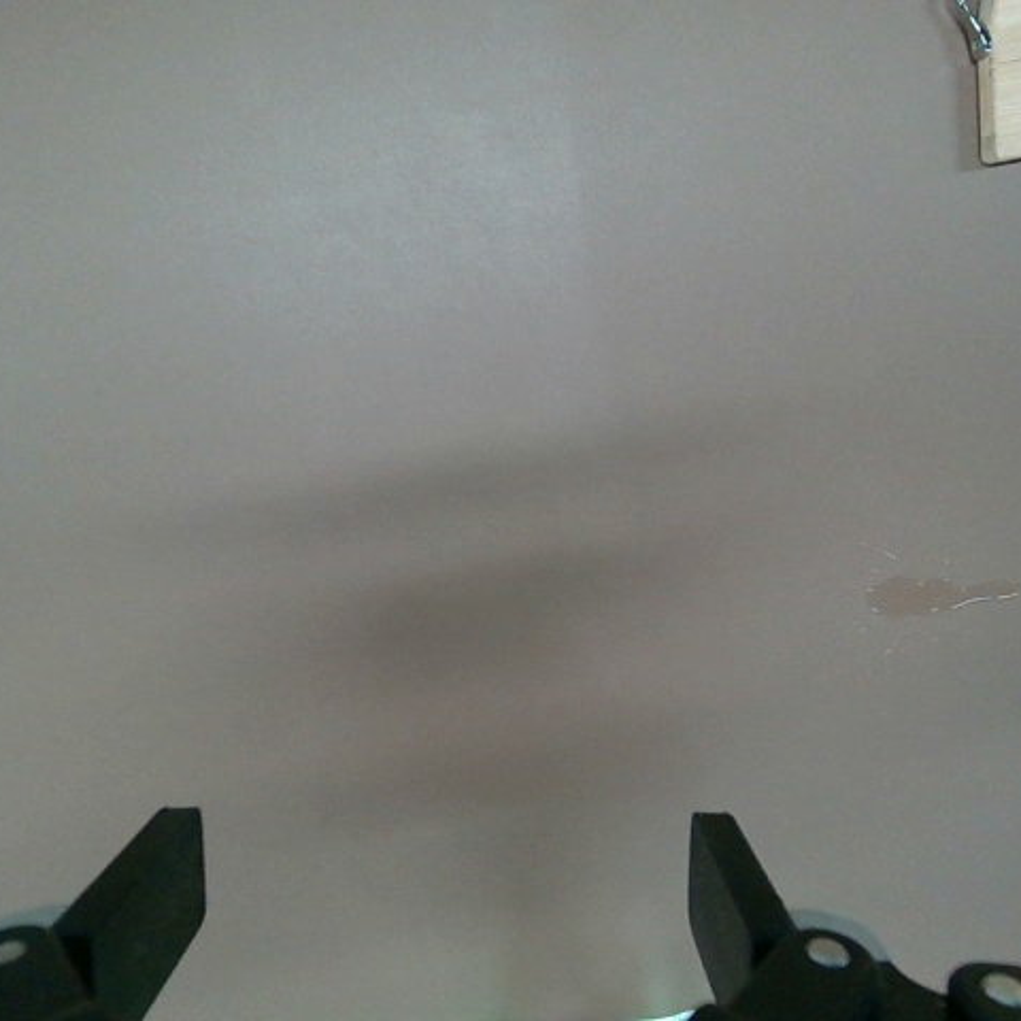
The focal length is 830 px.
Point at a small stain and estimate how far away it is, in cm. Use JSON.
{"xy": [900, 596], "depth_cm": 58.2}
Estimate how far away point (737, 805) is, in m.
0.617
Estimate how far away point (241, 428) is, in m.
0.527
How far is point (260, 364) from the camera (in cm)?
51.8
